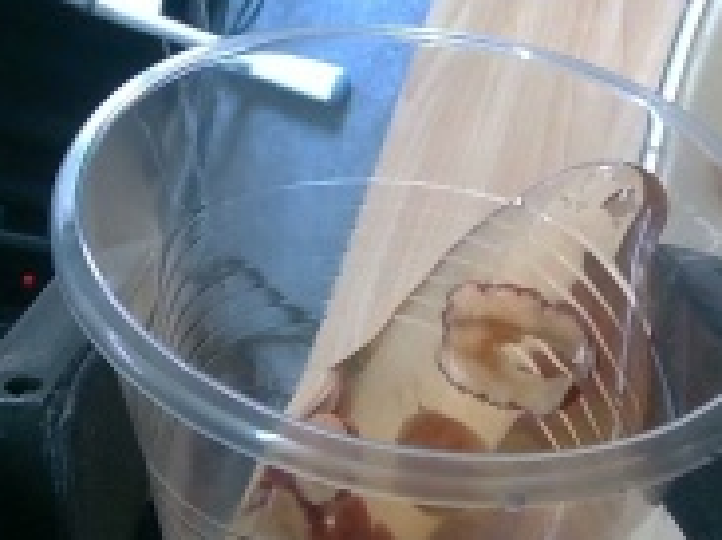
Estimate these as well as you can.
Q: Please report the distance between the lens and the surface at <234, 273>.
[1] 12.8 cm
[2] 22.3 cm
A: [1] 12.8 cm
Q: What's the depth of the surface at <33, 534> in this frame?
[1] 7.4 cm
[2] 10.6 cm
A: [1] 7.4 cm
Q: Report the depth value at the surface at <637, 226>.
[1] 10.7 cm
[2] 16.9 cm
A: [1] 10.7 cm
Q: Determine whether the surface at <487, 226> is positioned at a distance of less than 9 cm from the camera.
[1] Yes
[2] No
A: [2] No
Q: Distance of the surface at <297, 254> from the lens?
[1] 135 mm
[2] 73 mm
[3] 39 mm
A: [1] 135 mm
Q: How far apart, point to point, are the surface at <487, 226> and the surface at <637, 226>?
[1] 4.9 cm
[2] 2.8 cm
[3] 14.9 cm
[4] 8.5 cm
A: [2] 2.8 cm
